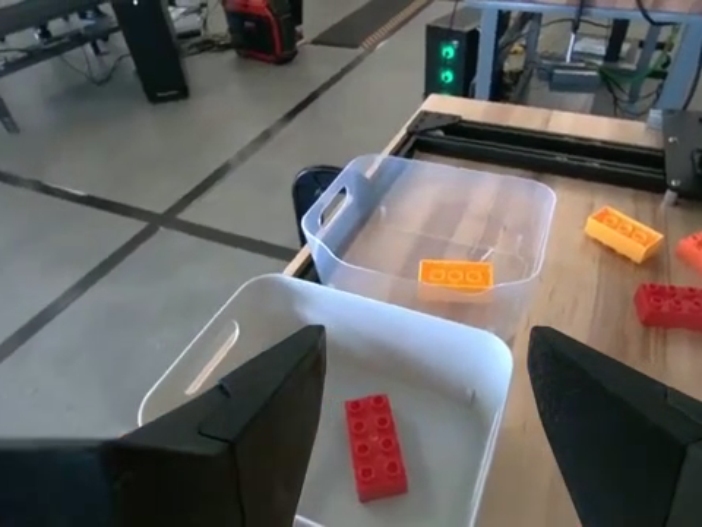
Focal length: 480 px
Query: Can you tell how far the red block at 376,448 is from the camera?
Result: Close to 30.0 cm.
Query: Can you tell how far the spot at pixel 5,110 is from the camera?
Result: Close to 276.1 cm.
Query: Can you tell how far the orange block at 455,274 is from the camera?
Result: Close to 40.4 cm.
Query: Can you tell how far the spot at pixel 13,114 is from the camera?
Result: Close to 293.0 cm.
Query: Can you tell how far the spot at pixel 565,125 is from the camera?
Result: Close to 63.2 cm.
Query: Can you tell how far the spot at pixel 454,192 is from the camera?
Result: Close to 46.7 cm.
